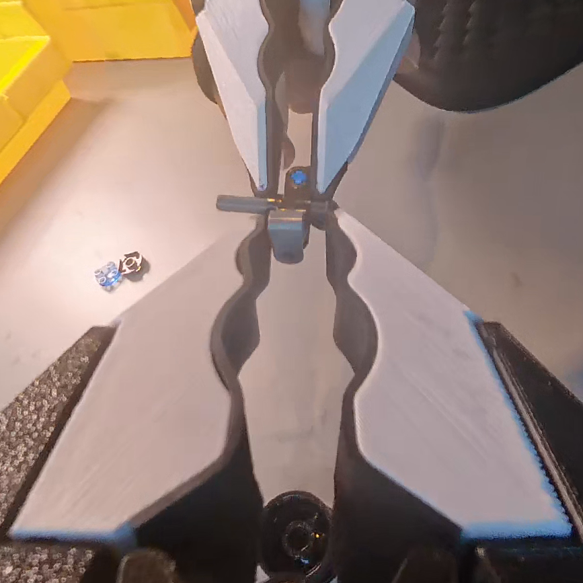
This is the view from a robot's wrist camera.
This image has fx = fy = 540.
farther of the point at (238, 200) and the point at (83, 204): the point at (83, 204)
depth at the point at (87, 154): 39.5 centimetres
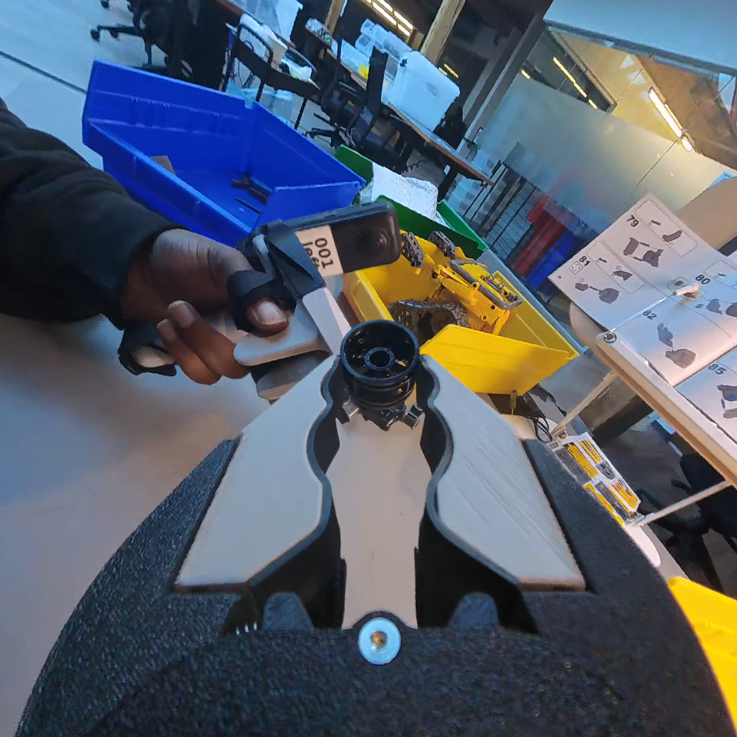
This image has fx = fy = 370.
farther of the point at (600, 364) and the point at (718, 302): the point at (600, 364)
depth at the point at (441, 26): 459.3 centimetres
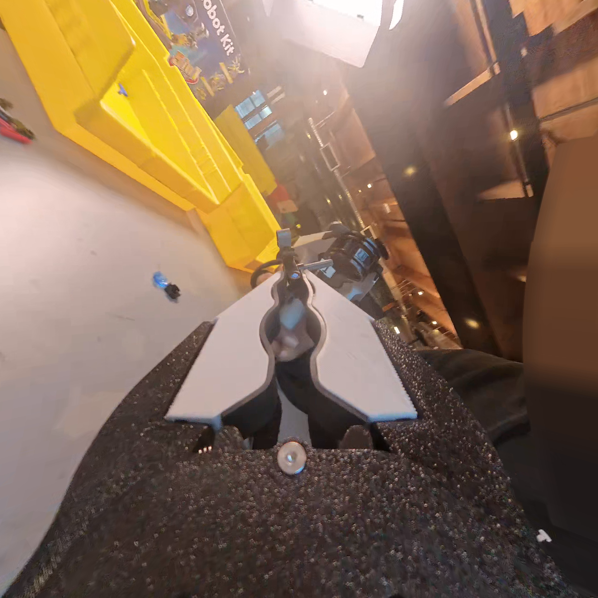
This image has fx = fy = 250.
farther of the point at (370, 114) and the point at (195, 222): the point at (370, 114)
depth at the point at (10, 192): 15.2 centimetres
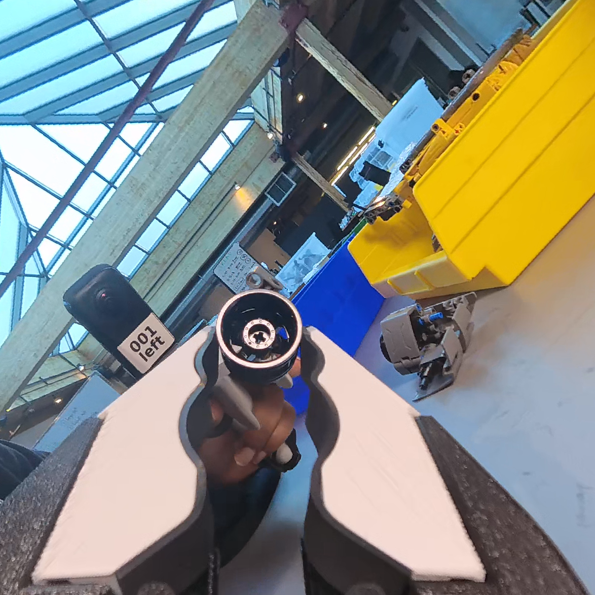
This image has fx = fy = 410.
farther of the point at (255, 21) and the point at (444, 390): the point at (255, 21)
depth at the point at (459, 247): 31.0 centimetres
